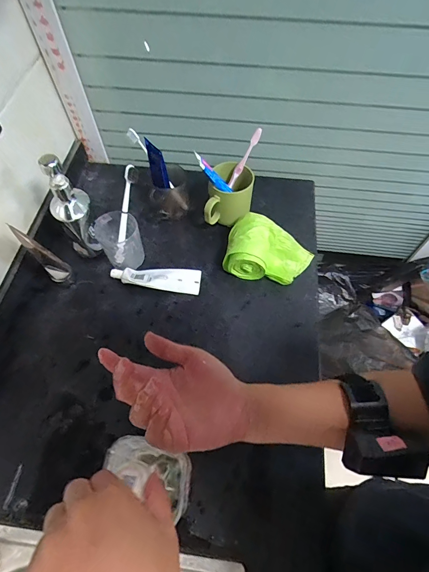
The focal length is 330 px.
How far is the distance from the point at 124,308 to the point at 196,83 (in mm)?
445

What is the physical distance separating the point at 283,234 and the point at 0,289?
1.630ft

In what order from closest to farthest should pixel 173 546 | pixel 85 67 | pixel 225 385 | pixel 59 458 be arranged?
pixel 173 546 < pixel 225 385 < pixel 59 458 < pixel 85 67

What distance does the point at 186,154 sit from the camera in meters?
0.761

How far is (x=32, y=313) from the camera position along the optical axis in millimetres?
569

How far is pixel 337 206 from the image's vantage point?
869mm

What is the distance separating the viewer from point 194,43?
0.706 meters

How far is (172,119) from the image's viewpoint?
2.310 ft

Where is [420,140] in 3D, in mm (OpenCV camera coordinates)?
(418, -296, 680)

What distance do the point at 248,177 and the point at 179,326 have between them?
30.0 centimetres

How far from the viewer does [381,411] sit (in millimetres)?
312

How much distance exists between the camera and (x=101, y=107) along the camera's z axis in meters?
0.701

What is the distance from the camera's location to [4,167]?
0.537m

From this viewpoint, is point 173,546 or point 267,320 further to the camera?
point 267,320

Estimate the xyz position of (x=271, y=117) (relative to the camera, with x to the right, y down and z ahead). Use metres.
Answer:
(0.113, -0.333, 0.662)

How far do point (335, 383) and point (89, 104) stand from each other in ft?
2.284

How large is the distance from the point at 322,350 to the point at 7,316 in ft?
2.316

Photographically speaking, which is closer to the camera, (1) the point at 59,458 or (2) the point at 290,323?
(1) the point at 59,458

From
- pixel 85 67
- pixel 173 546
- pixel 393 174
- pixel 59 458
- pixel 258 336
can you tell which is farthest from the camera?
pixel 393 174

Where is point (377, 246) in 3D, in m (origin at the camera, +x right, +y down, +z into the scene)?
(0.484, -0.118, 0.993)

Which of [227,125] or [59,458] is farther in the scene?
[227,125]

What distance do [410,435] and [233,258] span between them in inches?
14.43

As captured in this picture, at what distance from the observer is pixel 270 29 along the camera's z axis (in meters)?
0.576
